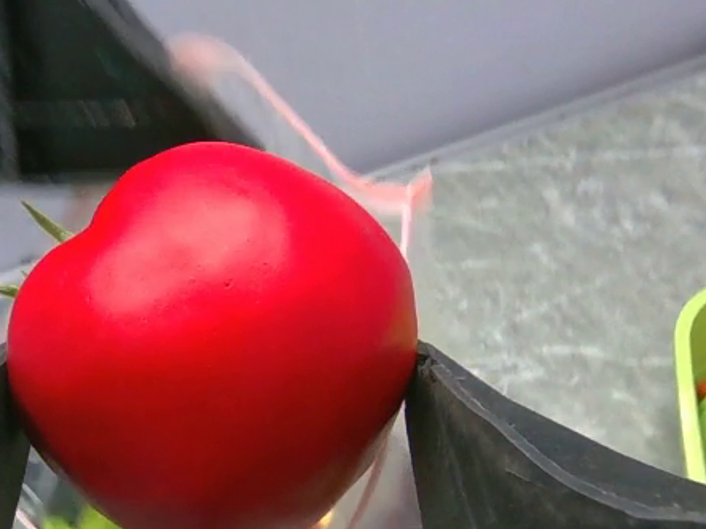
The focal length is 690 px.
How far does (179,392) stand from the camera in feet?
0.356

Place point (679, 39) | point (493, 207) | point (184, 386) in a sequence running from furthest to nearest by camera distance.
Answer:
1. point (679, 39)
2. point (493, 207)
3. point (184, 386)

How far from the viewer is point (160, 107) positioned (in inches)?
8.24

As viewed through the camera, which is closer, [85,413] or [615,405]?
[85,413]

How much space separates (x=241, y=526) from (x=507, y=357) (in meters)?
0.459

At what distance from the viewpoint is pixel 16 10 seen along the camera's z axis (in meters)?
0.186

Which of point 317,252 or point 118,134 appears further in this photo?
point 118,134

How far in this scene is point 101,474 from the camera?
0.374ft

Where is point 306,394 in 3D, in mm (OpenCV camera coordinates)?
(-8, 21, 114)

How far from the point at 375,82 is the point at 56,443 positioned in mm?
614

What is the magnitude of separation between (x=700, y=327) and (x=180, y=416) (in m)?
0.443

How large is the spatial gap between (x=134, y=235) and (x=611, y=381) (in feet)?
1.587

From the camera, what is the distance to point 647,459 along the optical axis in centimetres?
49.2

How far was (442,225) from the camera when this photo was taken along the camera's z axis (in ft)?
2.152

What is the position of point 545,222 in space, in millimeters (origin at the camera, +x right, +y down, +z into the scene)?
(166, -37, 643)

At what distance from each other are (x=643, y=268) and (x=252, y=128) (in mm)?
461

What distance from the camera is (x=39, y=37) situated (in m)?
0.191

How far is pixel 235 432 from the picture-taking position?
0.363ft

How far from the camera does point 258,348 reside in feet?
0.364

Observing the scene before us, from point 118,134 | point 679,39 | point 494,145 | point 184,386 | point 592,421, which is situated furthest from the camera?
point 679,39

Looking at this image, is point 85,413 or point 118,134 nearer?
point 85,413

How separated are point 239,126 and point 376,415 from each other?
0.413 ft

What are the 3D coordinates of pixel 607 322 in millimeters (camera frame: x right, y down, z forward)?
(193, 45, 567)
